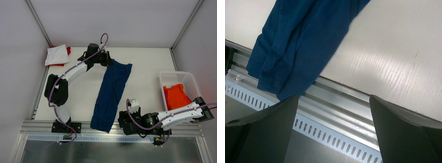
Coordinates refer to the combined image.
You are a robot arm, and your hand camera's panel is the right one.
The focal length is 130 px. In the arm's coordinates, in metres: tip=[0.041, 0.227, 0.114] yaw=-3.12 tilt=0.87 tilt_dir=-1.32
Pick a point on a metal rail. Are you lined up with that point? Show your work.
Metal rail: at (337, 112)
Going straight down, the gripper lands at: (347, 90)
Gap right in the picture ≈ -0.022 m
Gap up in the picture ≈ -0.044 m
Picture right, in the arm's axes = (cos(yaw), sin(yaw)) = (cos(-3.12), sin(-3.12)) = (-1.000, -0.022)
Picture up, in the arm's axes = (-sin(yaw), cos(yaw)) = (0.022, -1.000)
Move = gap right * picture right + gap up * picture up = -0.022 * (-1.000, -0.022) + (-0.044) * (0.022, -1.000) = (0.021, 0.044) m
Target = tip + move = (0.041, 0.227) + (0.021, 0.044) = (0.062, 0.271) m
Length of the move = sqrt(0.021^2 + 0.044^2) = 0.049 m
Lined up (within 0.02 m)? 0.049 >= 0.02, so no
